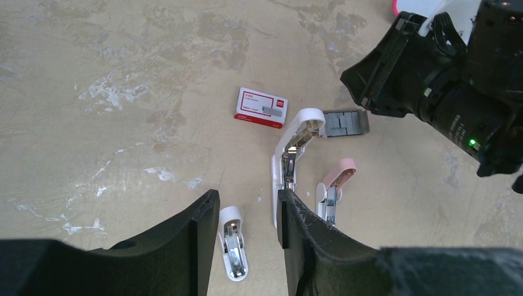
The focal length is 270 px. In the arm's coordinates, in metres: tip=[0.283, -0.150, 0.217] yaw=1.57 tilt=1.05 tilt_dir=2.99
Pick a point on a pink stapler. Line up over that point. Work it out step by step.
Pink stapler: pixel (329, 192)
Spot straight below the gripper: (217, 199)
Error right in the image ≈ 0.149 m
Error up in the image ≈ 0.010 m
Image right, in the arm's axes = (cos(yaw), sin(yaw)) = (cos(1.57), sin(1.57)) = (0.001, 1.000)
Image up, in the arm's axes = (-sin(yaw), cos(yaw)) = (-1.000, 0.001)
Move = error right × image right + error up × image up = 0.149 × (0.001, 1.000) + 0.010 × (-1.000, 0.001) = (-0.010, 0.149) m
Goal = tip + move = (0.283, -0.150) + (-0.010, 0.149) = (0.273, -0.001) m
Length of the move = √((-0.010)² + 0.149²) = 0.149 m
Already lined up (within 0.02 m)? 0.149 ≥ 0.02, so no
